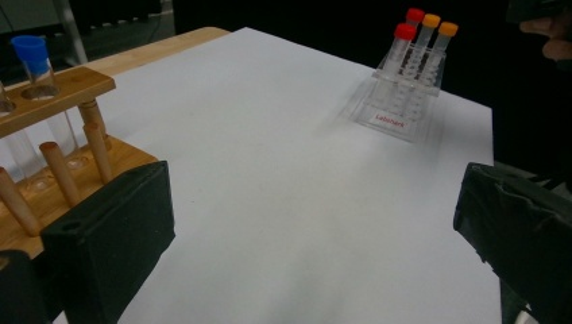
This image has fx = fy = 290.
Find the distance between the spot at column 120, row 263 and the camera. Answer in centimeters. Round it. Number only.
7
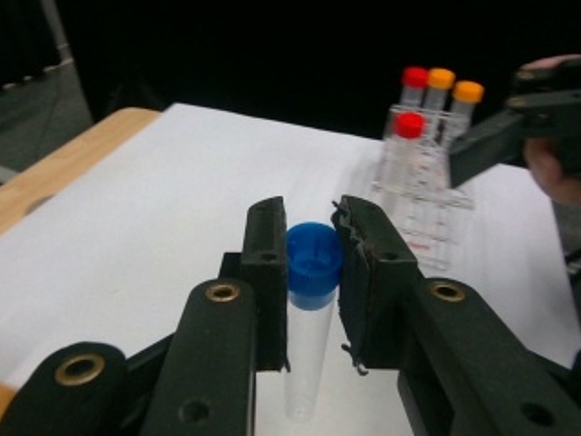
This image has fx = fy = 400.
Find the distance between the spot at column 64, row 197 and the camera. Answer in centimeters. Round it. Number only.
41
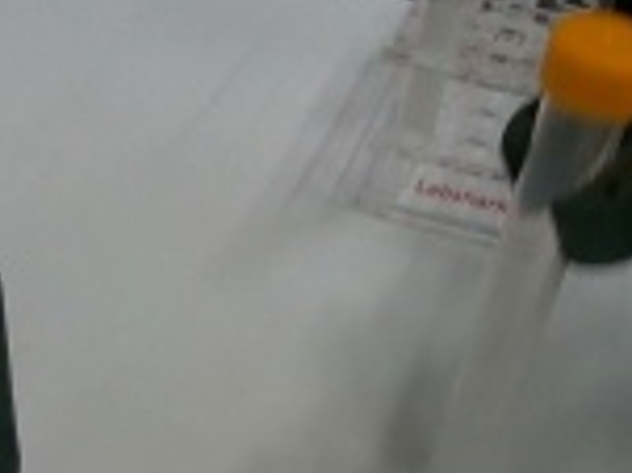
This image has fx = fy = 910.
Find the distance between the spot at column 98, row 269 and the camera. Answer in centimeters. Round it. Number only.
33
